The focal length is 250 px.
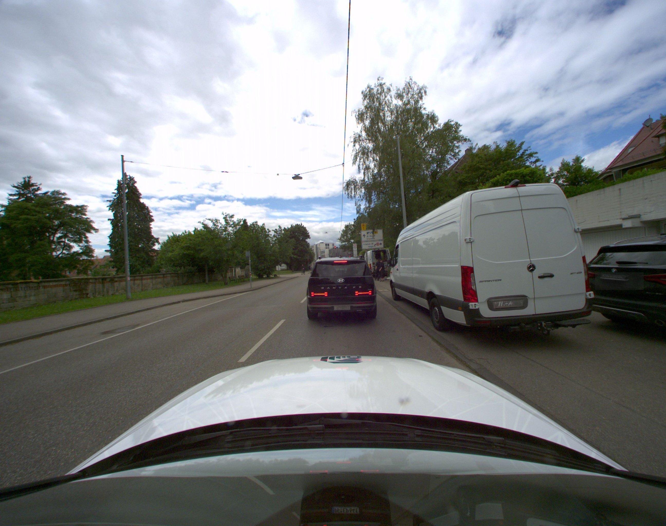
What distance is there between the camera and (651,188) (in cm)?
731

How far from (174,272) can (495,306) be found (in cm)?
3069

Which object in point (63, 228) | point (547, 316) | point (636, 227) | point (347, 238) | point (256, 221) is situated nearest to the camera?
point (547, 316)

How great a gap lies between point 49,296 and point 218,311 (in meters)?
11.2

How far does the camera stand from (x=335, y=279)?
19.8 ft

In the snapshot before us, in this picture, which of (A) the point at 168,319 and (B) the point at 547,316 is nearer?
(B) the point at 547,316

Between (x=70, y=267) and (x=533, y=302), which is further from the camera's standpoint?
(x=70, y=267)

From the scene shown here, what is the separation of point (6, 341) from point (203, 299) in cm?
814

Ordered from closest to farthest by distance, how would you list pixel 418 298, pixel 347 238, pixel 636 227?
pixel 418 298 < pixel 636 227 < pixel 347 238

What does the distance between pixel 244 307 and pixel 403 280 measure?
20.4 ft

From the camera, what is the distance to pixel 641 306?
151 inches

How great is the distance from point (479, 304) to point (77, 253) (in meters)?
60.4

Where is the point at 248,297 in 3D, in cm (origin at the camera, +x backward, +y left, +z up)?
(-1367, 492, -194)

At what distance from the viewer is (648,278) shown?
382 cm

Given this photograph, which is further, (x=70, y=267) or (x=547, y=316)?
(x=70, y=267)

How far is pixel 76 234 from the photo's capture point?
3917 cm

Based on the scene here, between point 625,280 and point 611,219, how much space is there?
21.3 feet

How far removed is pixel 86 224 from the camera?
3922cm

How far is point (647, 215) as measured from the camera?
7447 millimetres

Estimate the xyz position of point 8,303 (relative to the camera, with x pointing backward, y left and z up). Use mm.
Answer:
(-11379, 15033, -1892)

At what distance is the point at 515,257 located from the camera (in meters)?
3.90

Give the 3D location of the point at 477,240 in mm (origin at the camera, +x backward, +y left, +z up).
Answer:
(-4001, -2246, 340)

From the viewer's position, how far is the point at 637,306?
12.7ft
